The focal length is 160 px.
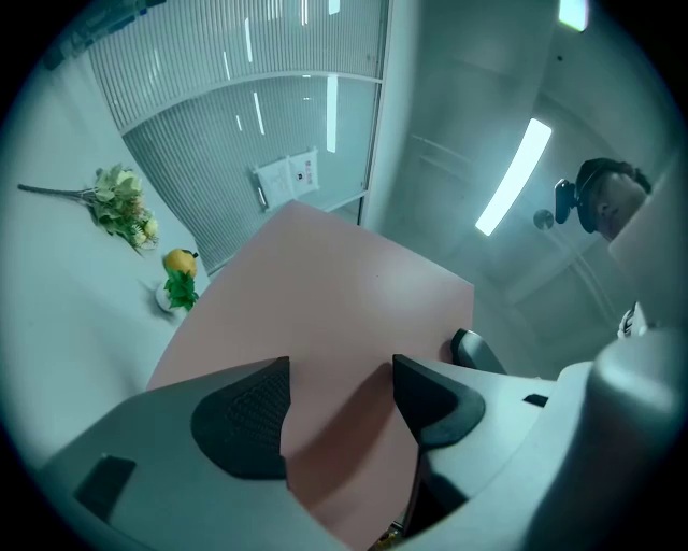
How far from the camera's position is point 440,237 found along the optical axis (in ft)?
7.88

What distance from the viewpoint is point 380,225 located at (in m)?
2.54

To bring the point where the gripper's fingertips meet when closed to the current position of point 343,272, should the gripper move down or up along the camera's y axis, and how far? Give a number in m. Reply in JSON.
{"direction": "up", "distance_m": 0.057}

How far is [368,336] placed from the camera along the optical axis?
9.9 cm

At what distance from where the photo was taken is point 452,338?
0.359 feet

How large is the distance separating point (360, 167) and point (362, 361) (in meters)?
1.79

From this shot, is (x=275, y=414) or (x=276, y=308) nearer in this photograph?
(x=275, y=414)

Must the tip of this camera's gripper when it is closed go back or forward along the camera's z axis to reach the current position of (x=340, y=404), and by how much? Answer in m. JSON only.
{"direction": "back", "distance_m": 0.032}

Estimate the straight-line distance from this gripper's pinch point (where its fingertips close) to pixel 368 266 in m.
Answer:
0.06

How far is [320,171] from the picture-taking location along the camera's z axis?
119.5cm

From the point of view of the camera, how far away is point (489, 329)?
1.95 metres

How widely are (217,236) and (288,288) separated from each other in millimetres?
1250

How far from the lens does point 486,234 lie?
1348mm

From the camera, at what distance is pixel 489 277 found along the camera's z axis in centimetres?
206.7

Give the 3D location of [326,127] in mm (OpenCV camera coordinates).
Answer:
(-116, -1098, 926)

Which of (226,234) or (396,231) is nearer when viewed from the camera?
(226,234)

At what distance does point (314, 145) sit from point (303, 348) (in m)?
1.37

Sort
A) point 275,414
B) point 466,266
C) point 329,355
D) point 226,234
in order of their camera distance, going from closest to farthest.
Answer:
1. point 275,414
2. point 329,355
3. point 226,234
4. point 466,266

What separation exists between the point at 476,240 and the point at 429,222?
0.79 metres

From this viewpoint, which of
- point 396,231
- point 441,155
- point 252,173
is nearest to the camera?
point 252,173

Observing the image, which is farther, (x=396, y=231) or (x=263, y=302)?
(x=396, y=231)

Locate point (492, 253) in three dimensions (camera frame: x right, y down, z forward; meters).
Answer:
(2.188, -0.362, 1.845)

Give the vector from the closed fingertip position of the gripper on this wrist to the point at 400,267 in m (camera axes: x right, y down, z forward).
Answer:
(0.037, -0.062, 0.011)

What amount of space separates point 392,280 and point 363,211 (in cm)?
206.5

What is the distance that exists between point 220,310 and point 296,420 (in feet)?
0.27

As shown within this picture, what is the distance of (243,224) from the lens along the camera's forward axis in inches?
41.87

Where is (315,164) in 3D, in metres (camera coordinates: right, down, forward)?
(-0.207, -0.888, 1.100)
